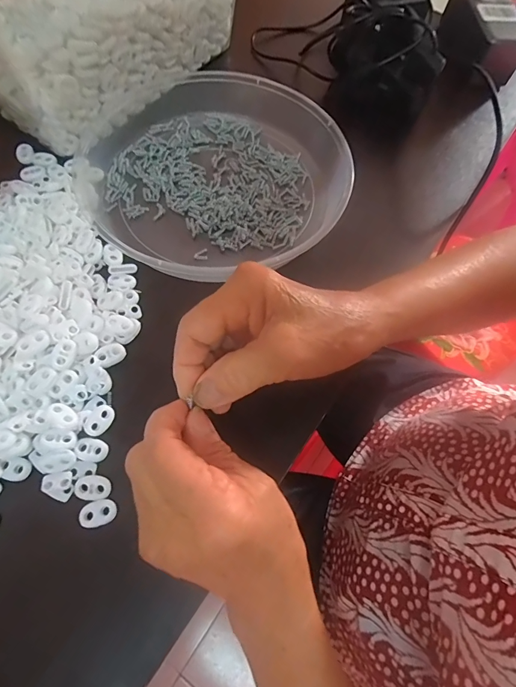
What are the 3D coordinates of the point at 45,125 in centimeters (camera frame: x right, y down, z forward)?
(-18.5, -19.1, 33.2)

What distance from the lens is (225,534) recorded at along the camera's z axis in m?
0.162

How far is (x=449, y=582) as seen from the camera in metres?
0.234

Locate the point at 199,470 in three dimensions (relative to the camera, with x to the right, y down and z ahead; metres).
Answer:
(-0.026, 0.057, 0.171)

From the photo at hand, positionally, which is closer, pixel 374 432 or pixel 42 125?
pixel 42 125

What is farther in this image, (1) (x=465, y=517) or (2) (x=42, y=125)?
(2) (x=42, y=125)

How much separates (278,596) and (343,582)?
17.2cm

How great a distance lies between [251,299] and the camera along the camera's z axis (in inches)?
7.44

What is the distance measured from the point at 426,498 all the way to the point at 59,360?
28.6 centimetres

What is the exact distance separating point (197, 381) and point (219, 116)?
1.042 ft

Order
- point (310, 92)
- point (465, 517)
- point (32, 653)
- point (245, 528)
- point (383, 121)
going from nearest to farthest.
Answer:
point (245, 528) → point (465, 517) → point (32, 653) → point (383, 121) → point (310, 92)

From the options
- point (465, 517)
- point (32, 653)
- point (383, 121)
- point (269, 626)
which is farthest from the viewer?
point (383, 121)

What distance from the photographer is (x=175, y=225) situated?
343mm

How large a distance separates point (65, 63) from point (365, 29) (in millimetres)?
294

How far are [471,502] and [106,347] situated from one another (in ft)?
0.889

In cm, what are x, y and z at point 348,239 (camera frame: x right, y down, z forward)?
(8.3, -9.5, 34.8)

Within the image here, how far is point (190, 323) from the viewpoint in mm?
200

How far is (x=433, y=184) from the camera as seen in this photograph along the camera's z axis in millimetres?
388

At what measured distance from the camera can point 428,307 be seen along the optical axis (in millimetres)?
226

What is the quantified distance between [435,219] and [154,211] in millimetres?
267

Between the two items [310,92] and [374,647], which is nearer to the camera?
[374,647]

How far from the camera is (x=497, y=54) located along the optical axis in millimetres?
417

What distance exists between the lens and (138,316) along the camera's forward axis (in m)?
0.305
